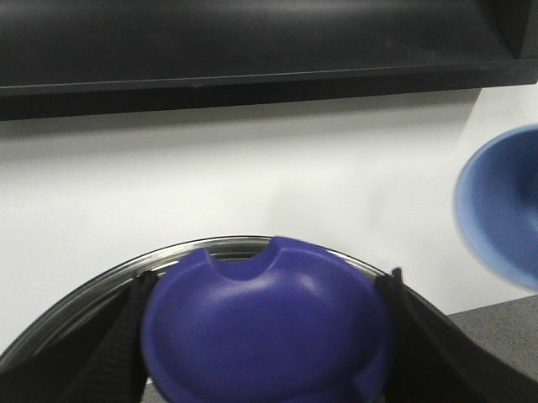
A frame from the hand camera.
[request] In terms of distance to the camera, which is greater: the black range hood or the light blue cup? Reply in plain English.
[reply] The black range hood is deeper.
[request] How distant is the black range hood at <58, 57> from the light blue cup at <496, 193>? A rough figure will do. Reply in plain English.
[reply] Just about 29 centimetres.
